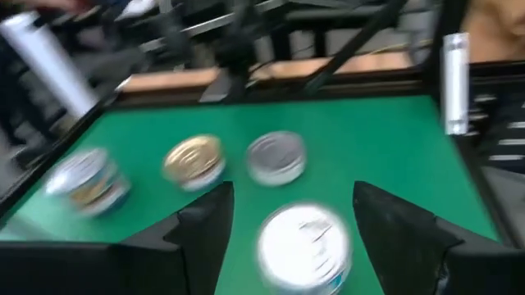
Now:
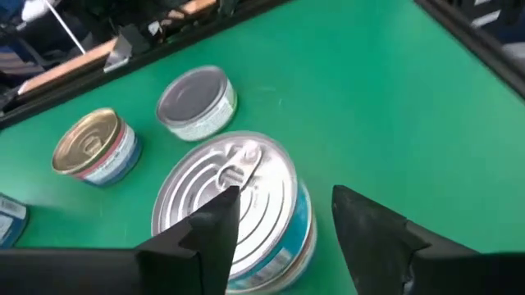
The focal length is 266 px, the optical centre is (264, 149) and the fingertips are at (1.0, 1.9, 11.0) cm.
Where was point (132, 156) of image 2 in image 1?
[218, 179]
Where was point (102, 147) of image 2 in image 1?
[205, 168]
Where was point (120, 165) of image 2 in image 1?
[208, 183]
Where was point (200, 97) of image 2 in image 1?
[282, 155]
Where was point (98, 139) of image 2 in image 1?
[200, 158]
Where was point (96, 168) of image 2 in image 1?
[194, 180]
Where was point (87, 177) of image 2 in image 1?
[185, 183]
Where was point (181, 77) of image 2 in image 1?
[271, 134]
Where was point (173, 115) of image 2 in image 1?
[260, 162]
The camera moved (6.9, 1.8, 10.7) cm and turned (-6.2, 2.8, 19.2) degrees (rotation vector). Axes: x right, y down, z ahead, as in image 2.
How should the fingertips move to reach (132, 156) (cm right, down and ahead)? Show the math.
In image 1: (218, 179)
Lens distortion: small
With the camera's turn undone = (218, 179) rotated by (6.2, -2.8, -19.2) degrees = (213, 166)
Disparity in x = 213 - 132 = 81 px
Pixels from centre = 213 - 264 = -51 px
Depth = (focal length * move right - pixels from centre * move ahead) / disparity = (266 * 6.9 - (-51) * 10.7) / 81 = (1835.4 - (-545.7)) / 81 = 2381.1 / 81 = 29.4 cm
Right of the camera ≈ -14.7 cm
Down from the camera ≈ 0.8 cm
Offset = (right, down, depth) - fingertips = (-14.7, 0.8, 29.4) - (1.0, 1.9, 11.0) = (-15.7, -1.1, 18.4) cm
If I closed now, would that point be between the fingertips? no
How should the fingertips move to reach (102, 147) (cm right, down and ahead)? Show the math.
In image 1: (205, 168)
Lens distortion: small
With the camera's turn undone = (205, 168) rotated by (6.2, -2.8, -19.2) degrees = (197, 160)
Disparity in x = 197 - 102 = 95 px
Pixels from centre = 197 - 264 = -67 px
Depth = (focal length * move right - pixels from centre * move ahead) / disparity = (266 * 6.9 - (-67) * 10.7) / 95 = (1835.4 - (-716.9)) / 95 = 2552.3 / 95 = 26.9 cm
Right of the camera ≈ -16.6 cm
Down from the camera ≈ -0.2 cm
Offset = (right, down, depth) - fingertips = (-16.6, -0.2, 26.9) - (1.0, 1.9, 11.0) = (-17.6, -2.1, 15.9) cm
If I closed now, would that point be between the fingertips? no
